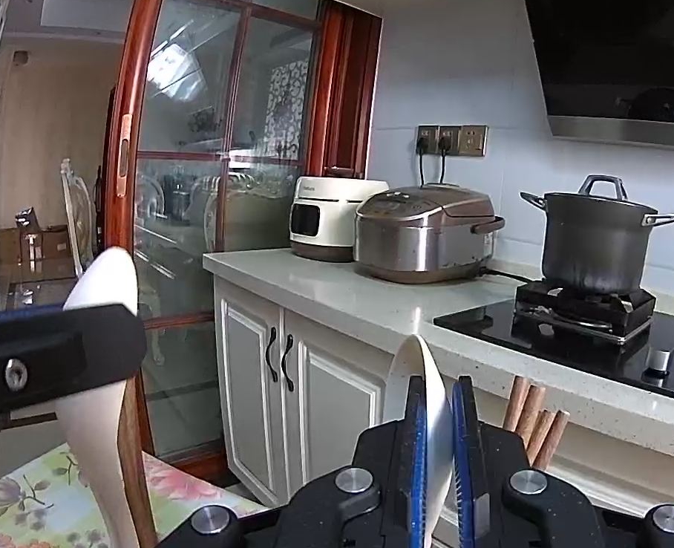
Estimate the camera's range to the surface at 524,145. Give it in cm. Format: JSON
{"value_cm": 109.9}
what's the real distance the surface at 130,497 to the surface at 445,359
Give it in cm. Format: JSON
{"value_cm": 50.3}
From this vantage point, how far off is the surface at 130,497 in cm? Format: JSON
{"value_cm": 16.6}
Tell me the distance between the camera and the surface at 548,440. Give it in cm. Format: JSON
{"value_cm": 14.3}
Let me know the depth of the surface at 147,466. Give it in cm. Format: JSON
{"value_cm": 44.8}
So which is further, the surface at 148,174 or the surface at 445,359? Format: JSON
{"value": "surface at 148,174"}
For this image, determine the depth of the surface at 456,246. Give it in cm. Format: JSON
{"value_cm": 99.7}
